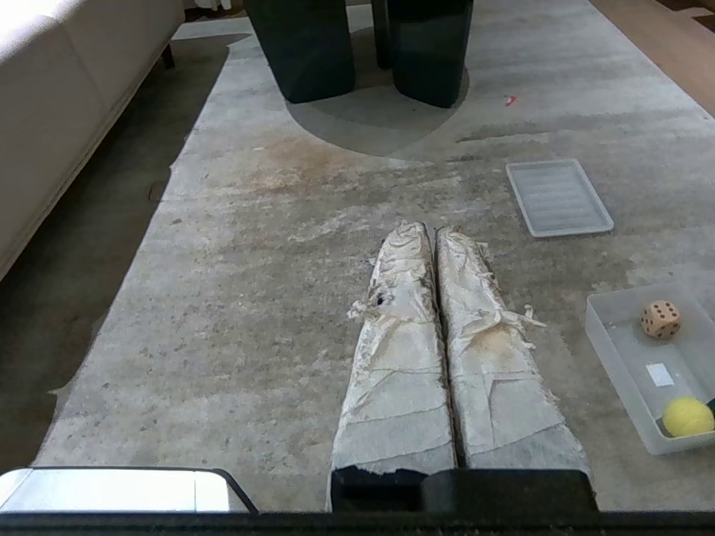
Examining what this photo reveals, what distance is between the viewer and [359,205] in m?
1.176

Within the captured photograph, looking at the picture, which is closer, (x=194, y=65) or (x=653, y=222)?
(x=653, y=222)

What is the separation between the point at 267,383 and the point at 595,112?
1186 mm

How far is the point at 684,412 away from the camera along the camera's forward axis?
65.9 cm

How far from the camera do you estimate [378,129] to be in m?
1.423

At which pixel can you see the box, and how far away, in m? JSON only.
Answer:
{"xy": [701, 358], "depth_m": 0.758}

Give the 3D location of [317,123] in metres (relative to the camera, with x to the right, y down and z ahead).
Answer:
(-0.121, -0.447, 1.487)

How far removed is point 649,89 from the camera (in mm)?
1413

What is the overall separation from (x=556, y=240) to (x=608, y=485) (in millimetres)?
518

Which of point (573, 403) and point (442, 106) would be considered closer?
point (573, 403)

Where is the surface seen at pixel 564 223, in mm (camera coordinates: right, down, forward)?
(462, -99, 1039)

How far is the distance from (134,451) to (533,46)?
1764 millimetres

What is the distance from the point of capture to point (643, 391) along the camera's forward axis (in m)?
0.749

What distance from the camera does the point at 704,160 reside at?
3.738 ft

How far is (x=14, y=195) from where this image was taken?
3.196 feet

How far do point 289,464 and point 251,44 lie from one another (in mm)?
1813

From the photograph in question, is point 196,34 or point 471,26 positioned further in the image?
point 196,34

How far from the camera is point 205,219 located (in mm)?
1214
